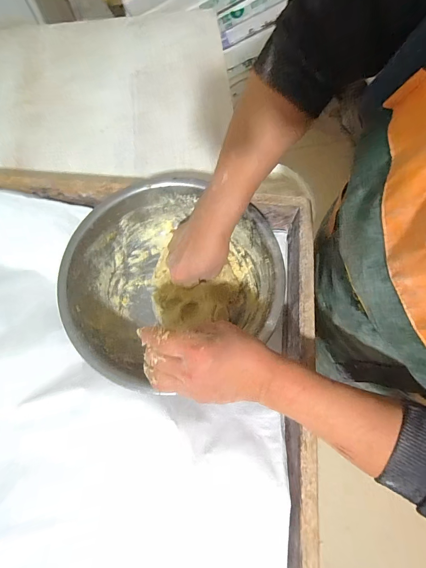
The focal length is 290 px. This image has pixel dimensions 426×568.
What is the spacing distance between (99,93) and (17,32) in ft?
0.794

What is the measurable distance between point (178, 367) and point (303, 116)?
268 mm

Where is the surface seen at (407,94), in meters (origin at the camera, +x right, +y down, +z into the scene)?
(0.129, -0.126, 0.195)

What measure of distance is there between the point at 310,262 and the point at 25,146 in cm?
52.2

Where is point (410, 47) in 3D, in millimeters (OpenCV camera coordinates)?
(124, -149, 184)

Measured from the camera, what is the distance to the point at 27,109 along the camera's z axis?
536 mm

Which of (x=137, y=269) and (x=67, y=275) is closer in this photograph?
(x=67, y=275)

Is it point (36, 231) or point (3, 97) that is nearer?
point (36, 231)

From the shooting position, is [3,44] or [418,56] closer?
[418,56]

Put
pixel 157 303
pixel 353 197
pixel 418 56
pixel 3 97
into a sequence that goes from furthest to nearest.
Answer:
pixel 3 97, pixel 157 303, pixel 353 197, pixel 418 56

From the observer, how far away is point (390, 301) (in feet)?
0.679

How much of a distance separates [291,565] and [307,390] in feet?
0.623

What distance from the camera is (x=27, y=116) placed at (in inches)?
21.01

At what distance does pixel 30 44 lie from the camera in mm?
588

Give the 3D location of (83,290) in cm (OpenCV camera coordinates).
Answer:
(-16.7, 0.9, 37.7)

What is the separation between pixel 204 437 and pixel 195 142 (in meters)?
0.472

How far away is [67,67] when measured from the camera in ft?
1.860

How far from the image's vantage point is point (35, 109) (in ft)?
1.766

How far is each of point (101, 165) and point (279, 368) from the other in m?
0.446

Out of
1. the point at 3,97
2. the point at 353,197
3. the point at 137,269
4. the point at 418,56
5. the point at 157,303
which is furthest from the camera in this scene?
the point at 3,97

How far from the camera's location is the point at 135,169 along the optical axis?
0.501 meters

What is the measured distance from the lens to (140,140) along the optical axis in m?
0.523

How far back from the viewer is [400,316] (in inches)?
7.99
